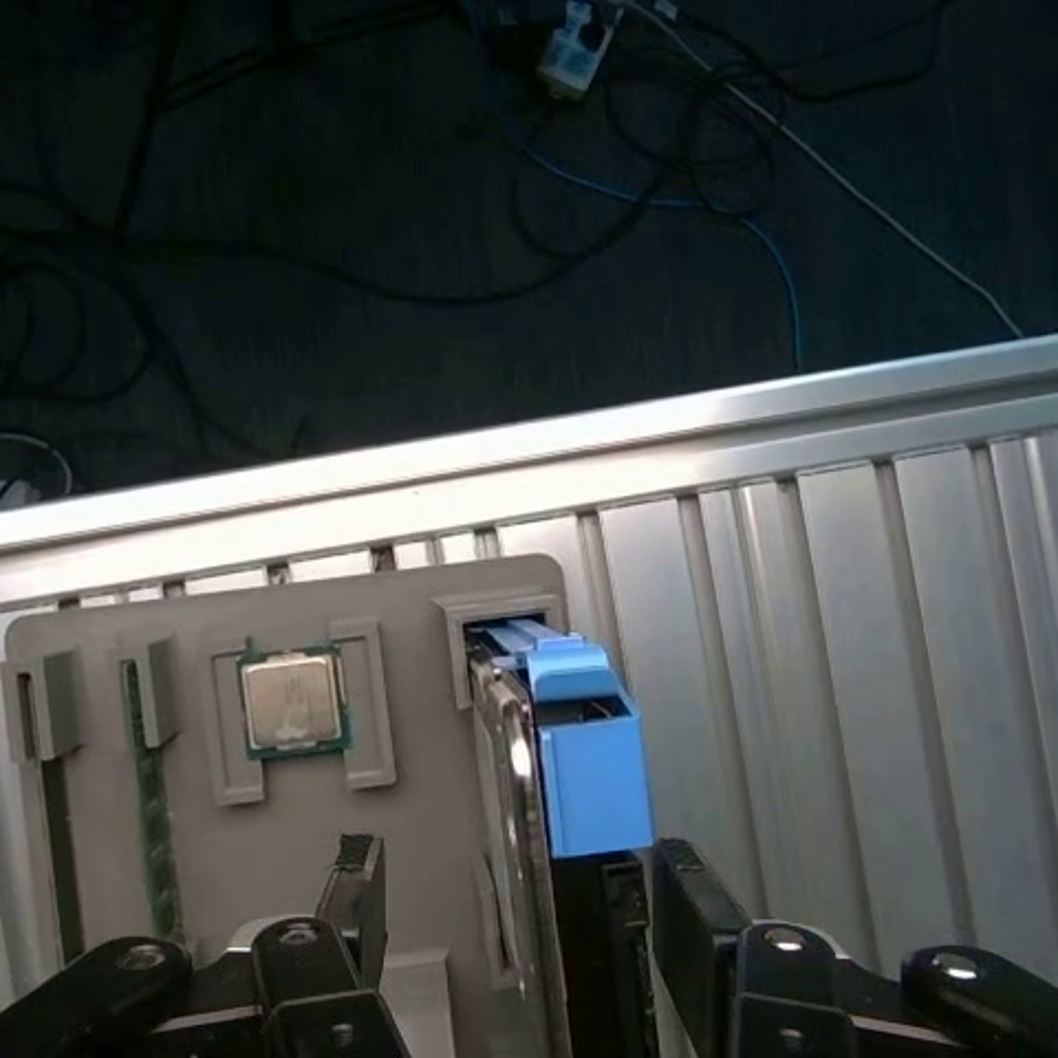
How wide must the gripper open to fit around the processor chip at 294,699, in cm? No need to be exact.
3 cm
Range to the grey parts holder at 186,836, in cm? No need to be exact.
32 cm
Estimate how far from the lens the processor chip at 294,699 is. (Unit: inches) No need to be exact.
12 in
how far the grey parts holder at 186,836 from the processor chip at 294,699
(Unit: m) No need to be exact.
0.07 m
